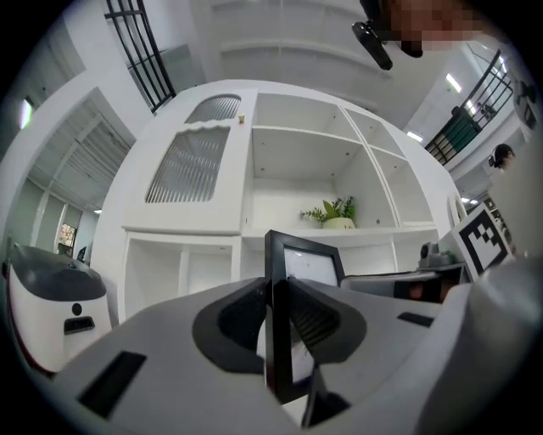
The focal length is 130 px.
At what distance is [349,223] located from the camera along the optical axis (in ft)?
1.330

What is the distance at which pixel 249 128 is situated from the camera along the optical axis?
30.9cm

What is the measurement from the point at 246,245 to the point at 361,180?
17.03 inches

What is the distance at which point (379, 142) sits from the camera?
0.528 m

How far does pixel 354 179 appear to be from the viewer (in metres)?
0.433

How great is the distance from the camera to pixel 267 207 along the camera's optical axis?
50.7cm

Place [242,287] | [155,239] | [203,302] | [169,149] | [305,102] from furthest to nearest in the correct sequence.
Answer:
1. [305,102]
2. [169,149]
3. [155,239]
4. [242,287]
5. [203,302]

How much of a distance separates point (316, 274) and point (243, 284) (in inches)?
3.22

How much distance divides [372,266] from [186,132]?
2.899 ft

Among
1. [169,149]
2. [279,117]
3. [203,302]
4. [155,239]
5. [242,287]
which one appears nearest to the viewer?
[203,302]

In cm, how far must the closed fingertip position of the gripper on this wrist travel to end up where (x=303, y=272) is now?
3.0

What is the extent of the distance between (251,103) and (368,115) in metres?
0.613

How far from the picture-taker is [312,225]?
491mm

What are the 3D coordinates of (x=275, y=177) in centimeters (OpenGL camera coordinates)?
(0.6, 17.1, -55.6)

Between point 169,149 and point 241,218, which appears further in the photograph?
point 169,149

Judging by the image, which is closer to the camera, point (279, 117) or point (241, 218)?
point (241, 218)

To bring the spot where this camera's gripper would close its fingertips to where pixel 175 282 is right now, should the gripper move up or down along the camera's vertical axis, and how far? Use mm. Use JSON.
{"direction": "down", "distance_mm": 174}

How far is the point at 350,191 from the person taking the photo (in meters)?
0.456

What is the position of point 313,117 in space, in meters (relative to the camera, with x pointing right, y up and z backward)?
(0.204, 0.509, -0.549)

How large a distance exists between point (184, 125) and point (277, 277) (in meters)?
0.492

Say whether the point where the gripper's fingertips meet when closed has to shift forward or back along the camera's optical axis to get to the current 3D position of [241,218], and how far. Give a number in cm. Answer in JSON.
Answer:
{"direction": "forward", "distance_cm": 11.4}

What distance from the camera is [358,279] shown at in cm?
10.9

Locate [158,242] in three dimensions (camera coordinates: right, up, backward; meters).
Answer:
(-0.244, -0.056, -0.213)

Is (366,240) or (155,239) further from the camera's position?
(366,240)

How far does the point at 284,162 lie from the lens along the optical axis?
18.51 inches

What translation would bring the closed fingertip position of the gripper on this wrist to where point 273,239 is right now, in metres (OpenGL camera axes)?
(-0.008, 0.029, -0.022)

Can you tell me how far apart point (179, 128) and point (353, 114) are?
2.523 feet
